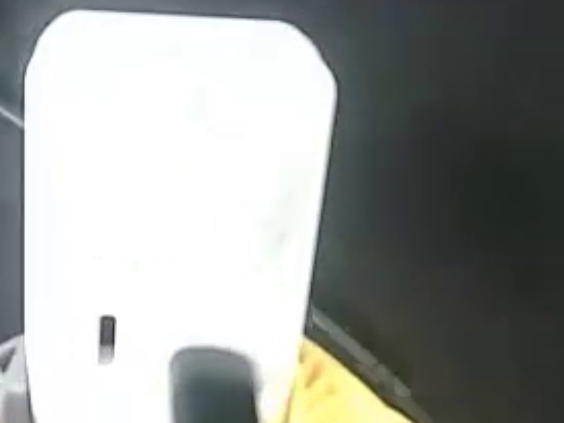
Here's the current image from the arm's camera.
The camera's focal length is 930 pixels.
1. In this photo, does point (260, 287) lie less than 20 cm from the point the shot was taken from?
yes
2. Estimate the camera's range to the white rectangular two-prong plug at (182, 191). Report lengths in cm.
9.4
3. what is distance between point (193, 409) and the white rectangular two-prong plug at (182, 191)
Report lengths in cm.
2.2
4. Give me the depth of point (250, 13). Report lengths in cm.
16.3
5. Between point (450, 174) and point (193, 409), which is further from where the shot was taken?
point (450, 174)
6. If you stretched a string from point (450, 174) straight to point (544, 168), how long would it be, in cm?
1.6
